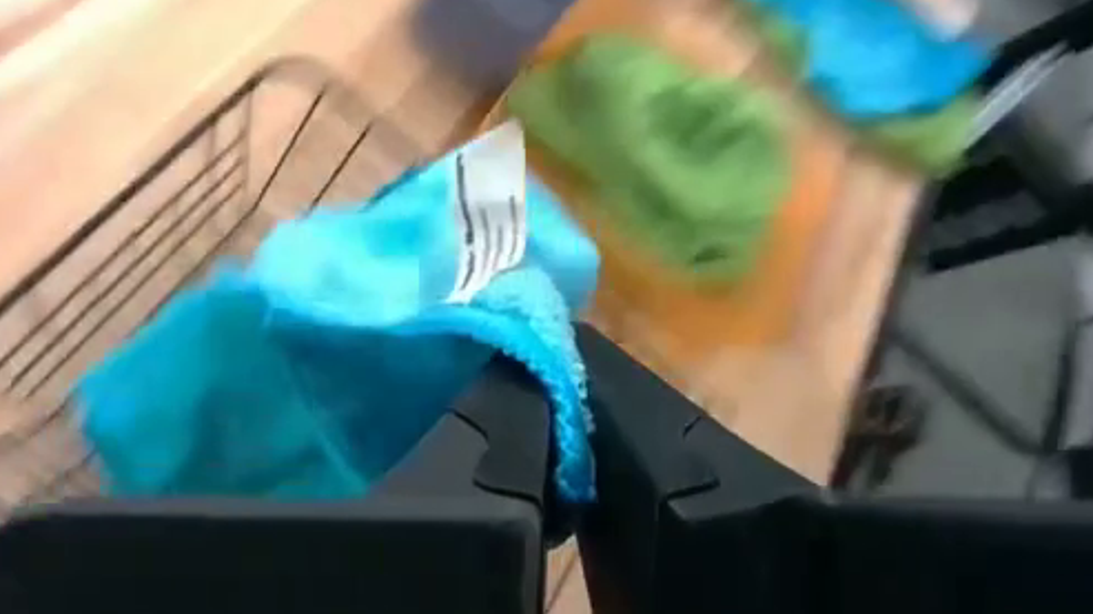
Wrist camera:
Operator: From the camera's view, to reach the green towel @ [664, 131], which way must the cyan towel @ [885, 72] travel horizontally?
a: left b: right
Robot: a
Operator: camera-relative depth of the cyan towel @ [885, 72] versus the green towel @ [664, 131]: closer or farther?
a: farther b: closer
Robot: a
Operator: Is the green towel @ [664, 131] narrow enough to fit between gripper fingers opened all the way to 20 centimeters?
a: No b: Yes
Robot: b
